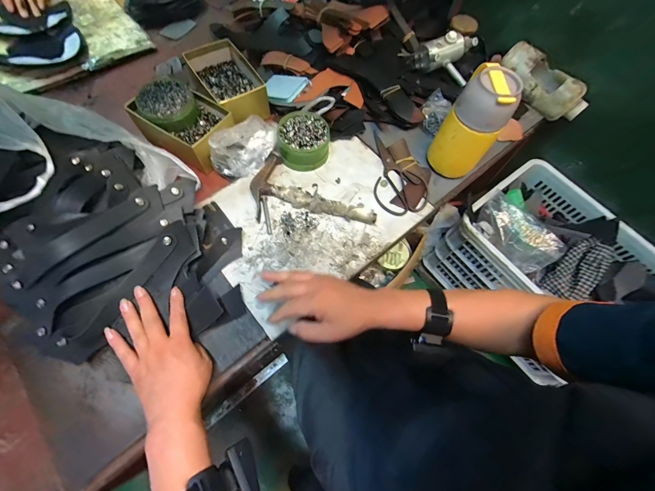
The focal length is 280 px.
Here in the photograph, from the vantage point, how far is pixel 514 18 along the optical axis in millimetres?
726

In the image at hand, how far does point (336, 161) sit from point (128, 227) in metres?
0.388

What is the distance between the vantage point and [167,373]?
1.176ft

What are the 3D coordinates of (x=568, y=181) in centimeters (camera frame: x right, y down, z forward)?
(68.6, -18.2, 80.7)

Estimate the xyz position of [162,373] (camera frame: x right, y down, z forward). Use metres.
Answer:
(-0.209, 0.162, 0.359)

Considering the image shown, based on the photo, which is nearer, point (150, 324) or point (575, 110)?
point (150, 324)

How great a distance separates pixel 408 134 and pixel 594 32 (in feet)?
1.429

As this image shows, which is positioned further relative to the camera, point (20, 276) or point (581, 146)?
point (581, 146)

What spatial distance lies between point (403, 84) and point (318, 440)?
75.6 cm

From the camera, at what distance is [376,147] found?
61.6 centimetres

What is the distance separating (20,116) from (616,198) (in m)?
1.280

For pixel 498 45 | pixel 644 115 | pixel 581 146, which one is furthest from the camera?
pixel 498 45

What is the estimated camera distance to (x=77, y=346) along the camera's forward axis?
0.370 meters

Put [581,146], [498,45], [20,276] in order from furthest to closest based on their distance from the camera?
[498,45]
[581,146]
[20,276]

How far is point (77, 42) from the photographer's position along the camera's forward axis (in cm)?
66.1

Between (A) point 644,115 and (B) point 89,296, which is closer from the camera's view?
(B) point 89,296

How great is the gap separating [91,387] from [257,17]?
35.40 inches

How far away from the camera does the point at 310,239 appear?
0.517 m

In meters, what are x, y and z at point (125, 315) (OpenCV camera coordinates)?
(-0.276, 0.095, 0.387)

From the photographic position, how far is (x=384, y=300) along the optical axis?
1.279 ft

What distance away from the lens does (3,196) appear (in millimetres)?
419

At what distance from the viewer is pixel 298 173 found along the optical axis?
573 millimetres

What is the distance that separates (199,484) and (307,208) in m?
0.412
